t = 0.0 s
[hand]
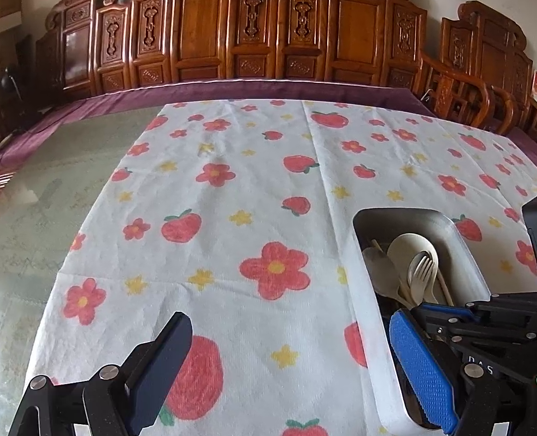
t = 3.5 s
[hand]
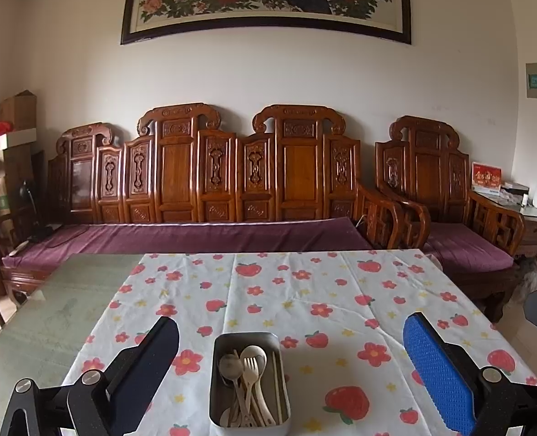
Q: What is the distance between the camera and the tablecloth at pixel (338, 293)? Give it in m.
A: approx. 0.710m
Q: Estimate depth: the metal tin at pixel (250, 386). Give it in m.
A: approx. 0.420m
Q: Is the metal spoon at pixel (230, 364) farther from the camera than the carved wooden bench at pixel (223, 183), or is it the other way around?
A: the carved wooden bench
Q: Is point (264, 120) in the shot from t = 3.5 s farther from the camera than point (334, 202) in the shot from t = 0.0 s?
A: yep
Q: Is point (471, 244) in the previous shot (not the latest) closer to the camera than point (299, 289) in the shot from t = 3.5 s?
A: yep
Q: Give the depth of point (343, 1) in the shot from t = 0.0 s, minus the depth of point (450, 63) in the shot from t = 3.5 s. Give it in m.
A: -0.420m
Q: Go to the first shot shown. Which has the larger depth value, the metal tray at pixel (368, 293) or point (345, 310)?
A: point (345, 310)
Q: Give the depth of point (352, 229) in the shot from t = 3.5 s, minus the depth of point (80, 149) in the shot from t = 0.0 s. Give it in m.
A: 0.906m
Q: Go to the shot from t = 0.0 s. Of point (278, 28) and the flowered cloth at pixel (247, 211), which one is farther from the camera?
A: point (278, 28)
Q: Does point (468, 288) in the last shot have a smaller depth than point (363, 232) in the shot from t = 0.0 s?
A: nope
